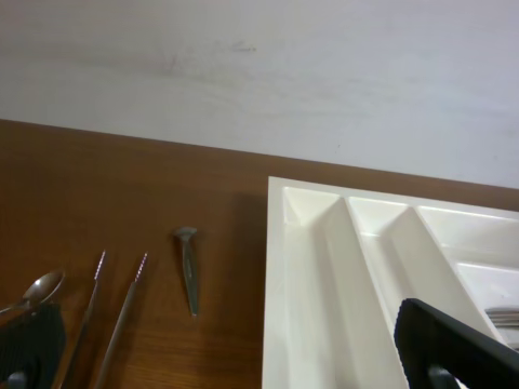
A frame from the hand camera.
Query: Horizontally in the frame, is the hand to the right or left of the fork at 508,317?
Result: left
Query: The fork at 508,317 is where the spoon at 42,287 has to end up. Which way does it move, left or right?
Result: right
